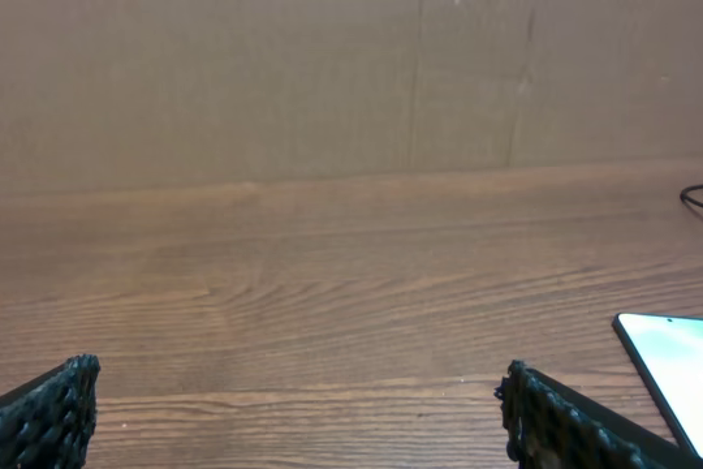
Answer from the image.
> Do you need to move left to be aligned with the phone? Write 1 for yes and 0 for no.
0
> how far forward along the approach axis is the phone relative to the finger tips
16.6 cm
